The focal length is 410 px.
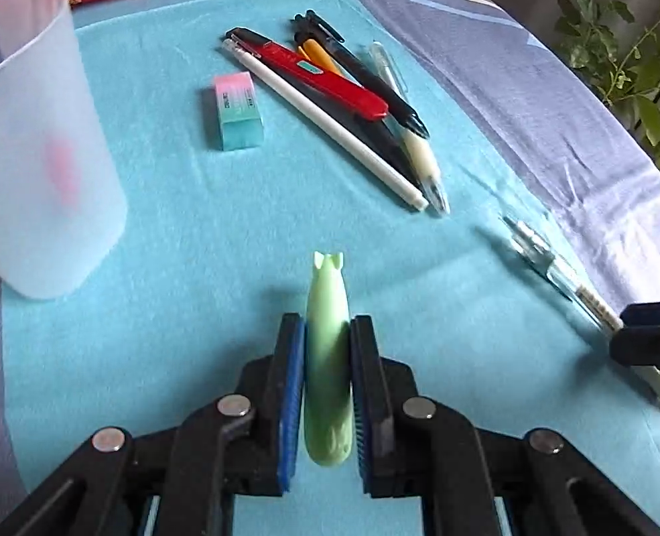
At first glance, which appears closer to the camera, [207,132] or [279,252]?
[279,252]

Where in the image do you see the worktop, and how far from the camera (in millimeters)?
[210, 256], 152 millimeters

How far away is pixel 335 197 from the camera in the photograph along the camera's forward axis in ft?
0.569

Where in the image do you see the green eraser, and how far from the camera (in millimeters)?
(327, 350), 115 millimeters

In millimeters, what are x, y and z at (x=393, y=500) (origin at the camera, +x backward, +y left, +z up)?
(-119, -20, -77)

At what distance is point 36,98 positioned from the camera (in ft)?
0.257

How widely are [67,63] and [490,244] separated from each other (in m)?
0.173

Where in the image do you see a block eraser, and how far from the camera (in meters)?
(234,112), 0.177 meters

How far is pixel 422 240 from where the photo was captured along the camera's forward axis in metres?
0.168

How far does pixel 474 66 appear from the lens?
0.796 ft

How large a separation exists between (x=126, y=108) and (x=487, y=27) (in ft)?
0.914

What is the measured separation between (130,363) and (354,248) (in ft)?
0.312

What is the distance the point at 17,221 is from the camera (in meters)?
0.098

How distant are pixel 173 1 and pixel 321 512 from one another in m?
0.318

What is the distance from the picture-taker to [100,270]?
0.467 feet

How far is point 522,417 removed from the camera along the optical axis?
0.136 metres

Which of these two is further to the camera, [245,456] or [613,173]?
[613,173]

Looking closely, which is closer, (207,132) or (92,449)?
(92,449)

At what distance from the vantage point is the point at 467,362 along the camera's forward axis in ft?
0.474

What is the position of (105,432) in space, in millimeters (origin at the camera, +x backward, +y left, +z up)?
(-70, 45, -35)
